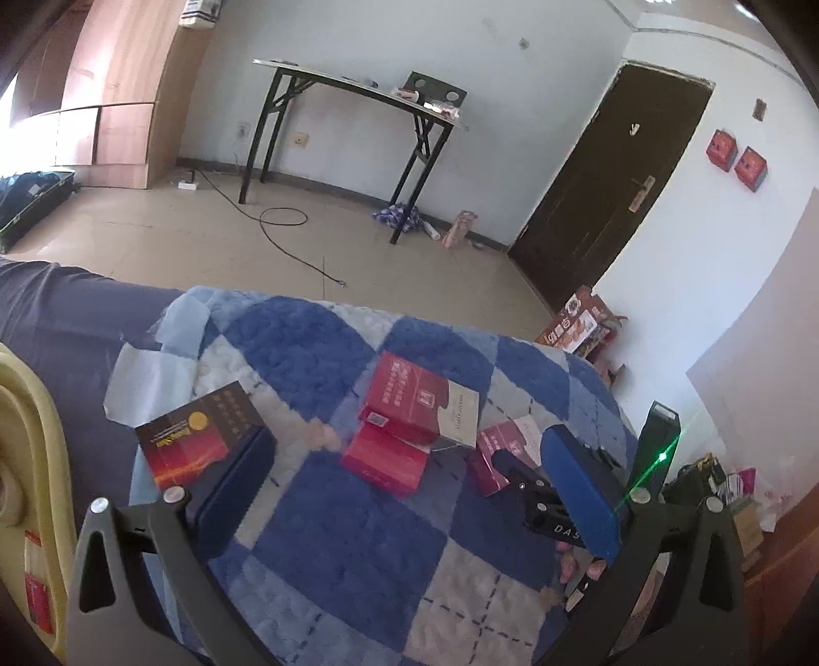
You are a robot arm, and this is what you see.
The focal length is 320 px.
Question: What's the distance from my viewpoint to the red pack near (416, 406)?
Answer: approximately 25.4cm

